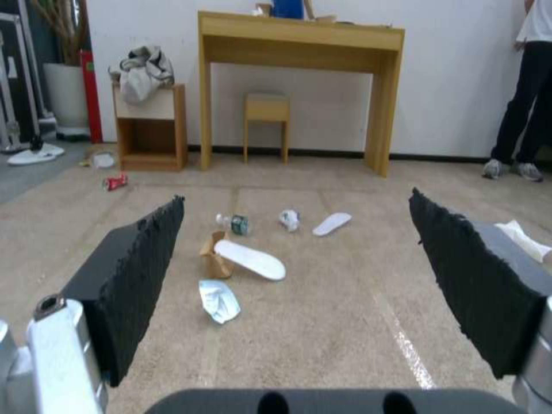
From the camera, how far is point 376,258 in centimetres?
117.3

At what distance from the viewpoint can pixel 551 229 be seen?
1523 millimetres

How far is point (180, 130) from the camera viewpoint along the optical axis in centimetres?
197.7

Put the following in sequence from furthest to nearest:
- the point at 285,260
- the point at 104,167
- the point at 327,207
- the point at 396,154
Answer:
1. the point at 396,154
2. the point at 104,167
3. the point at 327,207
4. the point at 285,260

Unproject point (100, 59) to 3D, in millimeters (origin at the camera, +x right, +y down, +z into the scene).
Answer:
(-1405, -875, 2204)

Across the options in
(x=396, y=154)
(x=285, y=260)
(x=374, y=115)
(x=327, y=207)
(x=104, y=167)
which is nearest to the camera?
(x=285, y=260)

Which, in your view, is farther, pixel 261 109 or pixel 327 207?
pixel 261 109

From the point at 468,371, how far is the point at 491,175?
2017 mm

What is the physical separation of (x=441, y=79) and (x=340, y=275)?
2.067m

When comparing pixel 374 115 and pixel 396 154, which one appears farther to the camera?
pixel 396 154

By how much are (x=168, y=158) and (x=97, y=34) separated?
1.031 metres

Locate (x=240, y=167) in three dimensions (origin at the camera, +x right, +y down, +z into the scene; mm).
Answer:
(-272, -217, 2093)

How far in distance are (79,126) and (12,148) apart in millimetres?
482

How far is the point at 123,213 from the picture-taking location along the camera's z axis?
1381 millimetres

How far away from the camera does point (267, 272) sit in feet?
3.301

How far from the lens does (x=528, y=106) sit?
2.204 metres

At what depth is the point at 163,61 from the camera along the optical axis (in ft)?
5.981

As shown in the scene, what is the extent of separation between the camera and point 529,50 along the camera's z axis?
7.134ft

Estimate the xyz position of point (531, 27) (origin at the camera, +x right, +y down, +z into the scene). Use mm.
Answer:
(1986, -1045, 2187)

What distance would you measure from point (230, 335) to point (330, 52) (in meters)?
1.868

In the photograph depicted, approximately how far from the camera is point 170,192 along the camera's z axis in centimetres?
163.3

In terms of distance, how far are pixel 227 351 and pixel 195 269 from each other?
0.354m

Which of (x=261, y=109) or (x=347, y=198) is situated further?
(x=261, y=109)
